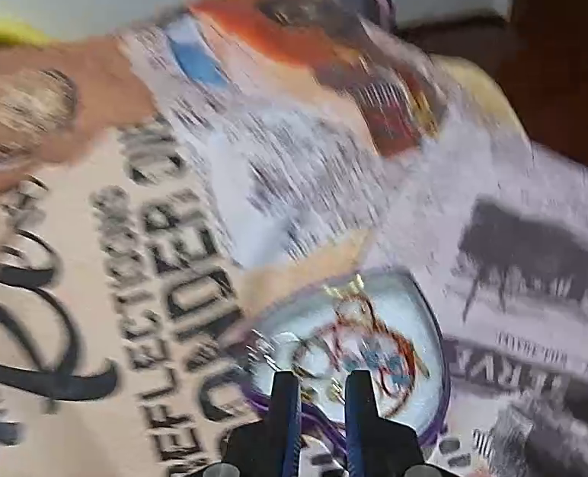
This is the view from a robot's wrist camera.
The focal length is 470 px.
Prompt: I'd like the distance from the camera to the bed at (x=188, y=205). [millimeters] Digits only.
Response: 309

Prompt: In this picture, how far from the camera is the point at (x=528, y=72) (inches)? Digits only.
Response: 66.4

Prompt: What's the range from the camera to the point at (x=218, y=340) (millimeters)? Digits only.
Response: 247

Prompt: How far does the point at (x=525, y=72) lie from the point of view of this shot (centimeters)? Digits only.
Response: 168.6

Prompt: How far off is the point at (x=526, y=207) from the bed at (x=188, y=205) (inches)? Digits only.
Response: 9.1

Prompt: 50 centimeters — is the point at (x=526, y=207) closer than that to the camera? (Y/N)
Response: Y

